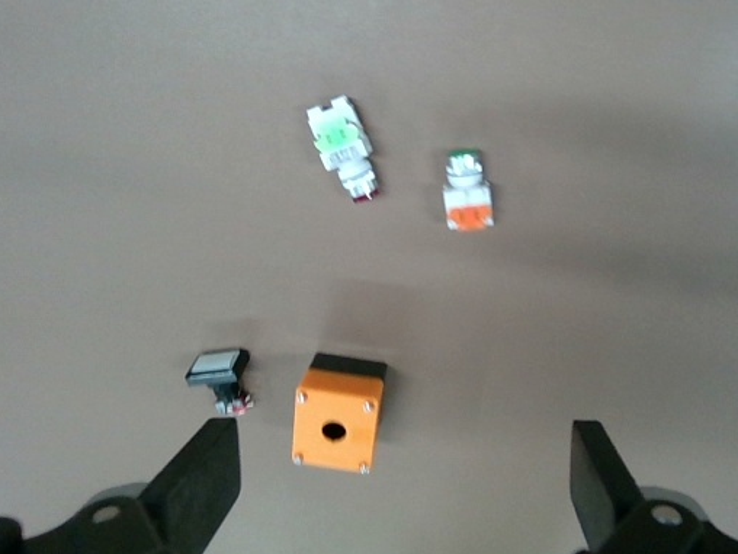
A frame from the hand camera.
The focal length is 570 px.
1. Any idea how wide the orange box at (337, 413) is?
0.075 m
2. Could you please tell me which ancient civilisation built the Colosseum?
The ancient Romans
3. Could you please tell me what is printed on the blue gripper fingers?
The gripper fingers are black, not blue, and no printing is visible on them.
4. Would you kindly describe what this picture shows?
Two black gripper fingers reach in over a plain greyish surface on which an orange and black box and three small component-like parts are lying.
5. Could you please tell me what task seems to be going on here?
Possibly picking up or assembling small parts
